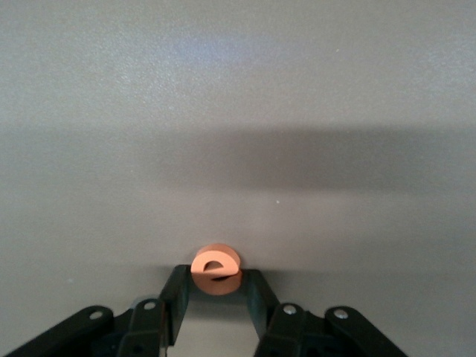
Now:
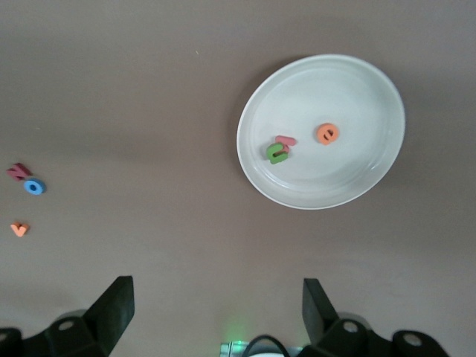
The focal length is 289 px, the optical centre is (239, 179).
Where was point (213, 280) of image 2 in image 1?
out of view
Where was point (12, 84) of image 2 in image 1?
[47, 304]
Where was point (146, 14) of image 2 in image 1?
[377, 156]
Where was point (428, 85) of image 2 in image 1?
out of view
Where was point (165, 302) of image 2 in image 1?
out of view
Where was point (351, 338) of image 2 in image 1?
on the gripper
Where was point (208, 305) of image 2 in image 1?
out of view
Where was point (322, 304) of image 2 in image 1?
on the gripper
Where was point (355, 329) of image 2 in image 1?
on the gripper
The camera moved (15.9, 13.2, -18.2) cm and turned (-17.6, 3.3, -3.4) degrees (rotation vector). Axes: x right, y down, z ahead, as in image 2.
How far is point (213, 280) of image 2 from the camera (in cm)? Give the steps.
Same point in image 1: out of view, so can't triangulate
Estimated depth: about 51.8 cm
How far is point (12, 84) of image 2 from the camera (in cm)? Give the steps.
Same point in image 1: (47, 304)
Lens distortion: small
With the camera's turn undone = (47, 304) rotated by (17.6, -3.3, 3.4) degrees = (33, 200)
Parallax in y = 200 - 84 = 116 px
Pixels from centre = 200 - 179 = 21 px
Depth = (focal length * move down - pixels from centre * move ahead) / parallax = (289 * 13.2 - 21 * (-18.2)) / 116 = (3814.8 - (-382.2)) / 116 = 4197 / 116 = 36.2 cm
